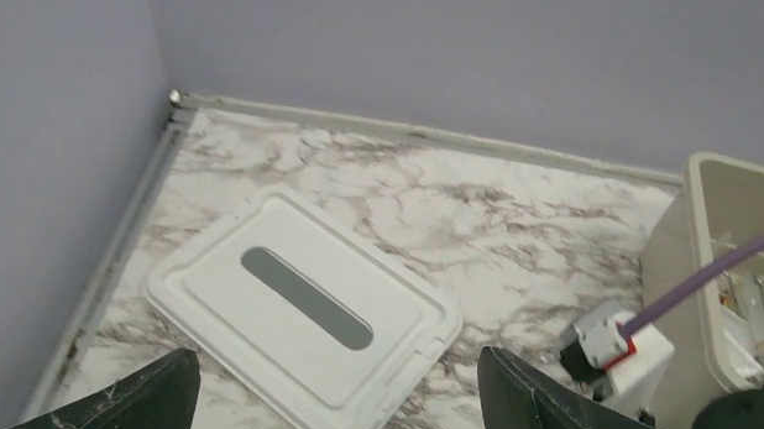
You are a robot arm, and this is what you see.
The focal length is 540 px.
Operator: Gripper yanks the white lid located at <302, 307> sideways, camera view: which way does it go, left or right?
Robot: right
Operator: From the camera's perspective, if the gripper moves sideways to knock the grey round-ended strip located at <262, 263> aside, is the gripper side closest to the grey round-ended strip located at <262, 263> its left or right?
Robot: left
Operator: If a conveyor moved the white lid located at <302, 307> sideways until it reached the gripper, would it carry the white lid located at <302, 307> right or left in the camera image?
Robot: right
